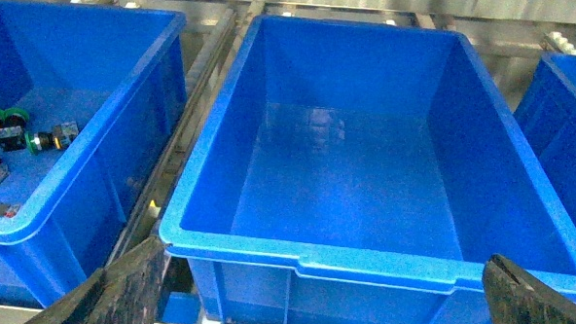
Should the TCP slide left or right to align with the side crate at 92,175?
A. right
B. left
B
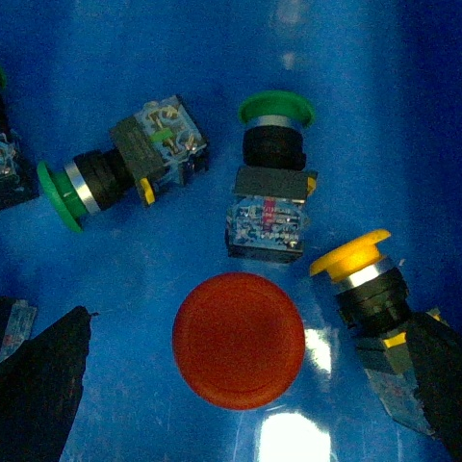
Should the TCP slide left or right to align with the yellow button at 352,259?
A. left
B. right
B
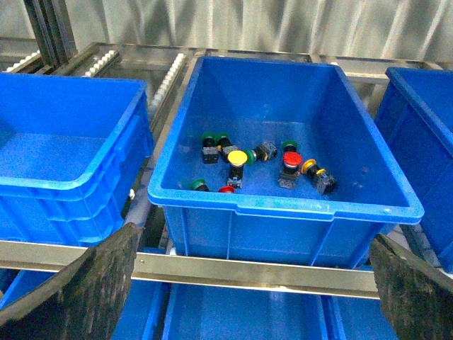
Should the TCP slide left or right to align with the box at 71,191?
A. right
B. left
B
